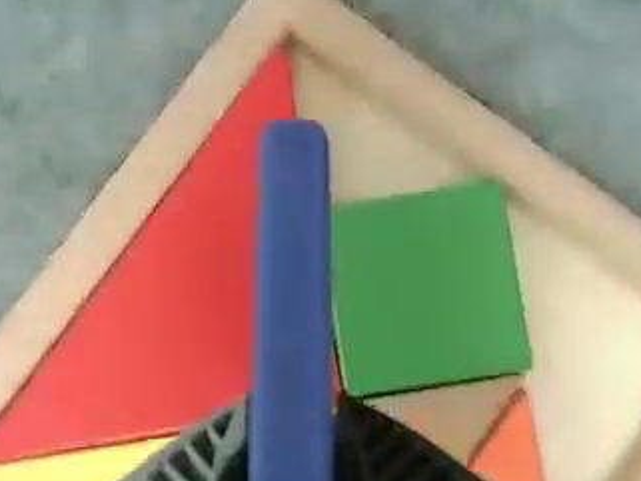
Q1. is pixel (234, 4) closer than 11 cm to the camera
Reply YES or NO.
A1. NO

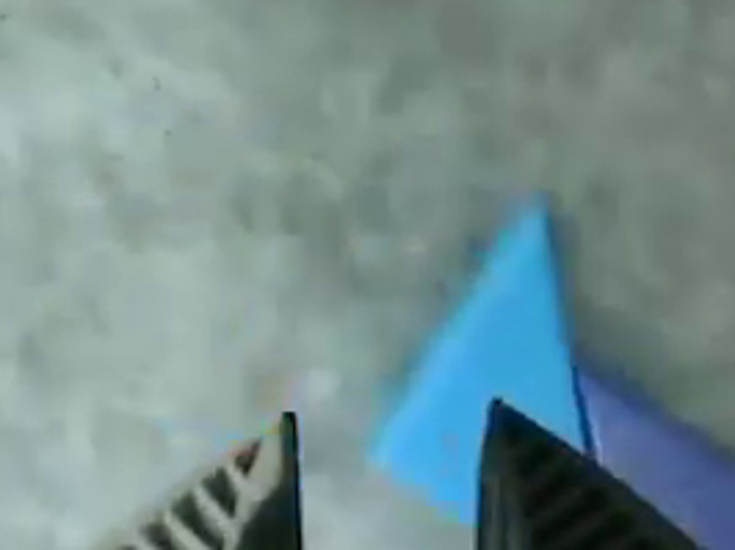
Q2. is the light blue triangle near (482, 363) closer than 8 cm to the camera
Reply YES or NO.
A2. NO

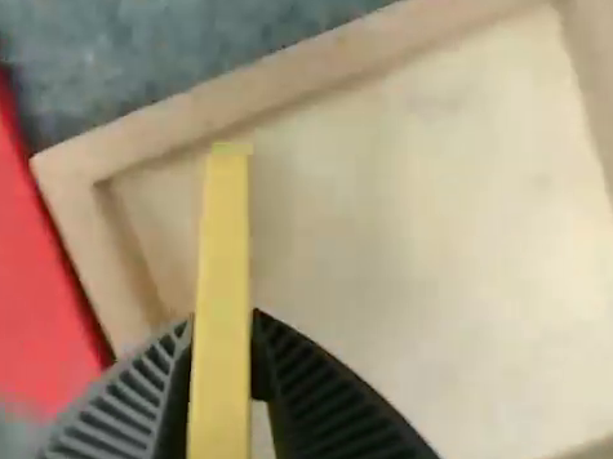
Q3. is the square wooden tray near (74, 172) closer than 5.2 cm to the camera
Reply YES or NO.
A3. NO

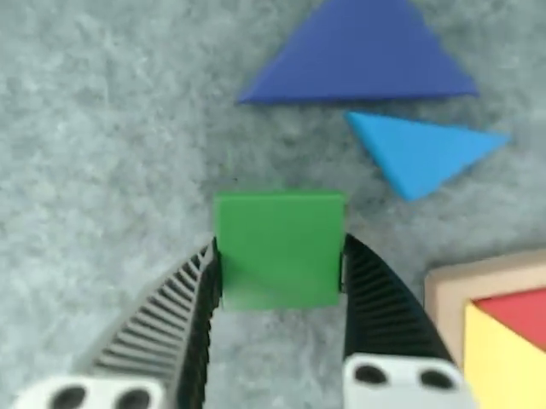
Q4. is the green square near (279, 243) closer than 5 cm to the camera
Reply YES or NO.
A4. NO

